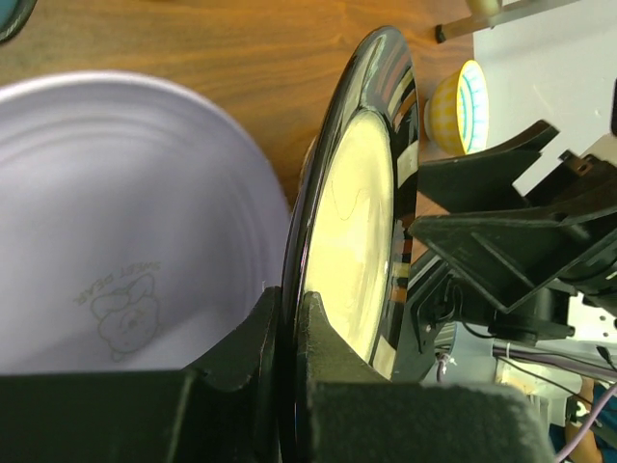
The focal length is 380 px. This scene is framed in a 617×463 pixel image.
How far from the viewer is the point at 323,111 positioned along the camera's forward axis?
0.311m

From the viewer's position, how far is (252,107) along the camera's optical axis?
9.84 inches

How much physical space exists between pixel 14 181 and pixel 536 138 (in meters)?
0.315

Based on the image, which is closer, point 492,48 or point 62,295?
point 62,295

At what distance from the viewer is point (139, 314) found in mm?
169

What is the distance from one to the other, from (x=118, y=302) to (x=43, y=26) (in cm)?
12.1

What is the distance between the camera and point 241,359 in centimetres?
8.1

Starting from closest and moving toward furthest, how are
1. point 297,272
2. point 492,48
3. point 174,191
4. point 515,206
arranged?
1. point 297,272
2. point 174,191
3. point 515,206
4. point 492,48

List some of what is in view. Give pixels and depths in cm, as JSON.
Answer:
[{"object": "plate", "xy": [362, 222], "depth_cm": 21.2}]

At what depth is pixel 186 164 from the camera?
181mm

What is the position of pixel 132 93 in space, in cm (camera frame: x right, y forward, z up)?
(-6.9, 14.2, 5.4)

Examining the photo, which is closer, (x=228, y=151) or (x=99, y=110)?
(x=99, y=110)

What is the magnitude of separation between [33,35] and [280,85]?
0.149m

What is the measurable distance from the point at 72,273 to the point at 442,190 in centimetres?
26.4

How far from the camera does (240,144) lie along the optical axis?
0.197 meters

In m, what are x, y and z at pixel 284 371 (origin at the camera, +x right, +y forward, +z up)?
(-0.008, 0.101, -0.037)

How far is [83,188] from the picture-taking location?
0.461 ft

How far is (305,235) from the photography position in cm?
10.6
